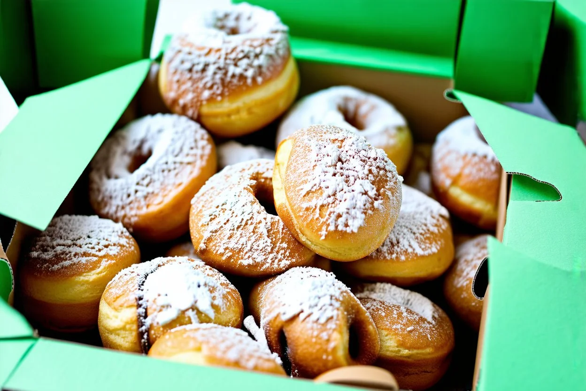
> depth from camera for the round donut ring at (x=243, y=223)
Measure in mm. No need to be exact. Digits only.
454
